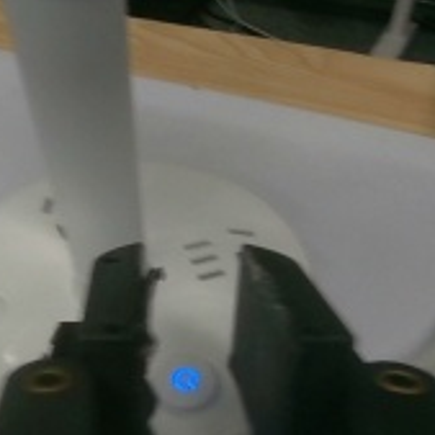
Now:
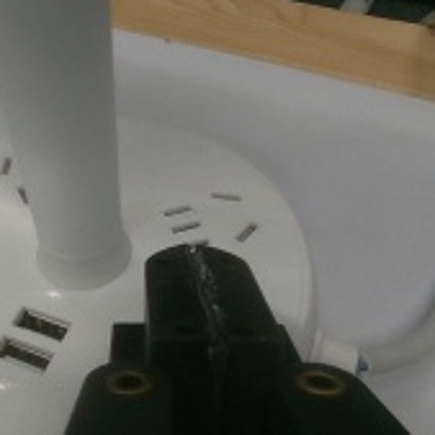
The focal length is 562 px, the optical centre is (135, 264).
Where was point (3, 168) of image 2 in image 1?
[45, 207]
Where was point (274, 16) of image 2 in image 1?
[298, 62]
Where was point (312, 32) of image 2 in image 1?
[335, 75]
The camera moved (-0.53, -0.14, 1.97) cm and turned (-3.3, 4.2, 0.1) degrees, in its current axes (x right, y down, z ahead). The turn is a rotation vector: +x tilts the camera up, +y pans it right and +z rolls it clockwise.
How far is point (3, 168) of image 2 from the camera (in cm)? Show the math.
In image 1: (45, 207)
Lens distortion: small
Without the rotation = (45, 207) rotated by (3.3, -4.2, -0.1) degrees = (1, 173)
Shift in y = 173 - 168 = 5 px, too small to triangulate
Estimated depth ≈ 16.5 cm
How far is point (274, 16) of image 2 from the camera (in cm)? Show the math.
In image 1: (298, 62)
Lens distortion: small
Without the rotation = (298, 62) rotated by (3.3, -4.2, -0.1) degrees = (257, 29)
Shift in x = 257 - 274 = -17 px
Pixels from centre = 257 - 135 = 122 px
Depth = (focal length · move right - pixels from centre · move ahead) / shift = (562 · (-0.53) - 122 · 1.97) / (-17) = (-297.86 - 240.34) / (-17) = -538.2 / (-17) = 31.7 cm
